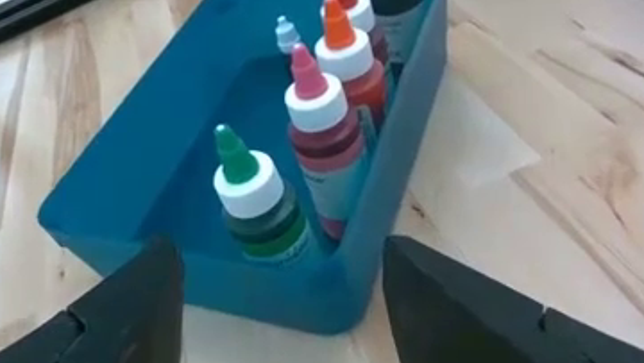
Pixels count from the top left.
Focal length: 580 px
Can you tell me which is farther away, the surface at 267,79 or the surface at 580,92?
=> The surface at 267,79.
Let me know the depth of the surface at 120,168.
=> 0.370m.
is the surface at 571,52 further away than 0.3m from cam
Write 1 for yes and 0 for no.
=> 1
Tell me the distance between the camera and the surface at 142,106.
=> 0.385m.
